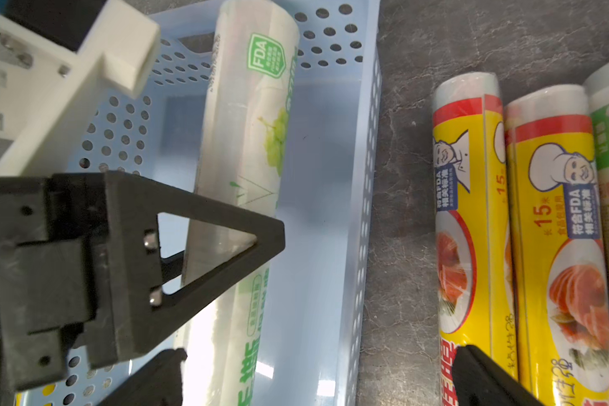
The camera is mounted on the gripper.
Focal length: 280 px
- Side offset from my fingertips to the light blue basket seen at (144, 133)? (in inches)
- 7.1 inches left
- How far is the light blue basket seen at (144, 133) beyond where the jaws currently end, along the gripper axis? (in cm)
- 23.0 centimetres
